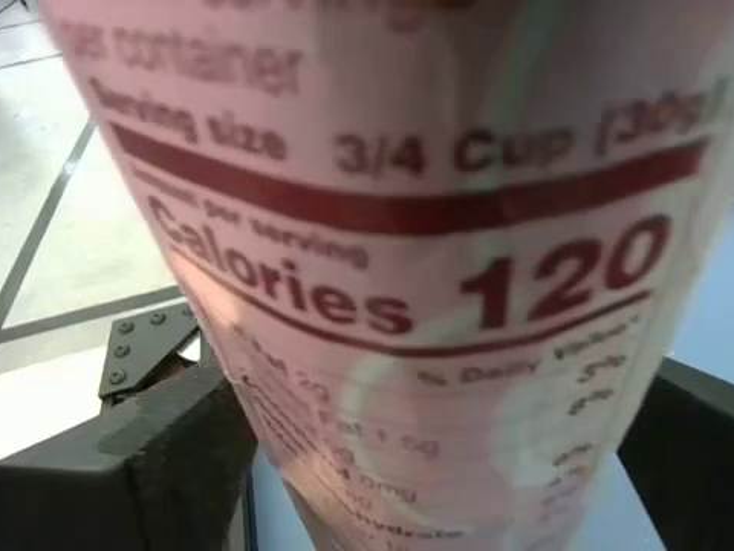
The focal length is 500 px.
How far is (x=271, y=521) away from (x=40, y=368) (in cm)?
20.8

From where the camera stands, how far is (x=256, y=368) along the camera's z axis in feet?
0.209

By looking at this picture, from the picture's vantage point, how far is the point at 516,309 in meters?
0.046

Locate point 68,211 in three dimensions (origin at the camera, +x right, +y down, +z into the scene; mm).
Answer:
(-1312, -278, 2210)

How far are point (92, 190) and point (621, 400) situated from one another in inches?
104.31

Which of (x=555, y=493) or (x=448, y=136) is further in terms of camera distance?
(x=555, y=493)

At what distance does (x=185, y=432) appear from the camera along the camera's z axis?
0.074 m

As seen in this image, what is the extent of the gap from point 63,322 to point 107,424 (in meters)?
1.864

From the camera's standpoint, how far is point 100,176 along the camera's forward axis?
95.82 inches

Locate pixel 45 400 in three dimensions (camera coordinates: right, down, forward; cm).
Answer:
(-19.6, 7.6, 30.6)

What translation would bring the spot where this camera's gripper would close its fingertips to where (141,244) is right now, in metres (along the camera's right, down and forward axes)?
(-0.886, -0.141, 1.836)

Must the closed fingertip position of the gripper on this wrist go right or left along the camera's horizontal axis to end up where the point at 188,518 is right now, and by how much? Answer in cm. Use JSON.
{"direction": "left", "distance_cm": 4.1}

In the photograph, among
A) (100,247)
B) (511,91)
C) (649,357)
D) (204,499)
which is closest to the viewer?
(511,91)

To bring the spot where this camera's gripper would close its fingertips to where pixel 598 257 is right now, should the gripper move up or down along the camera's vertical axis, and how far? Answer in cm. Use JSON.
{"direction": "up", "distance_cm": 2.2}

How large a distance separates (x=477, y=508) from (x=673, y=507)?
0.116ft

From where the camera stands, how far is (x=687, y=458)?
74 mm

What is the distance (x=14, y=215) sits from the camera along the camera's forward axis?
2.258 m

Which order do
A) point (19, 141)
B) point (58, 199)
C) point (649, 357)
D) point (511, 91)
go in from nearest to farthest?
point (511, 91) → point (649, 357) → point (58, 199) → point (19, 141)

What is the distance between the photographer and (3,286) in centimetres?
185.0

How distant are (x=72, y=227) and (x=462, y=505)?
240.8 centimetres

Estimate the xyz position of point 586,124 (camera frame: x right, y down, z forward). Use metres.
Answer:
(0.017, -0.011, 0.037)

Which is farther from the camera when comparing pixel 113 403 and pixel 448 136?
pixel 113 403

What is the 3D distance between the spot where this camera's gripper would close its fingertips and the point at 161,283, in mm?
1779

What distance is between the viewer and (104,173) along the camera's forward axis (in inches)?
96.69

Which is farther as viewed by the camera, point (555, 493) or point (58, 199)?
point (58, 199)

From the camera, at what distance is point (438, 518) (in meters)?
0.072

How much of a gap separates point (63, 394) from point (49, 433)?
0.026 metres
